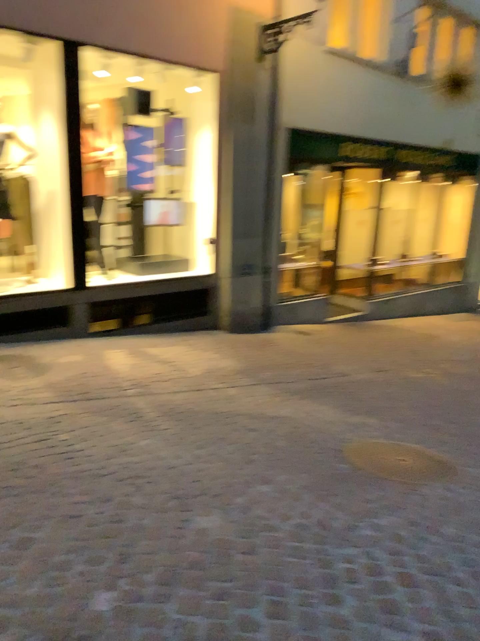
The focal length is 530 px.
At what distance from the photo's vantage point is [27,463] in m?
2.76

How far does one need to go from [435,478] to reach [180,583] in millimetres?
1768

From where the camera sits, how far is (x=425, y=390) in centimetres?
494

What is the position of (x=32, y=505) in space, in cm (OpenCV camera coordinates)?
(-92, 86, 236)

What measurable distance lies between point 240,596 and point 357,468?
1.41 m

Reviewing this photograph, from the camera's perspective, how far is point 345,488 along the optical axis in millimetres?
2826

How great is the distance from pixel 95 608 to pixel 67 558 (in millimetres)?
316

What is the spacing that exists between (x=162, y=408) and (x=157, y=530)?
1.65 meters

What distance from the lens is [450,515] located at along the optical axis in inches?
103

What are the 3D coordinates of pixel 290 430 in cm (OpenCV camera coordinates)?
(35, 81, 367)

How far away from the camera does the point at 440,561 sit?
2211mm

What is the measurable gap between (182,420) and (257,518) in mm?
1325

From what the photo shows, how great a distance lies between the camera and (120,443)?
3.15 m

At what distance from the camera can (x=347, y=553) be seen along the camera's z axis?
2203mm

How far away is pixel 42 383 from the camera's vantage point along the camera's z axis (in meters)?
4.14

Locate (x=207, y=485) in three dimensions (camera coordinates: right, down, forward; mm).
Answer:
(-160, 876, 2699)

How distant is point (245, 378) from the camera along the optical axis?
16.2 feet
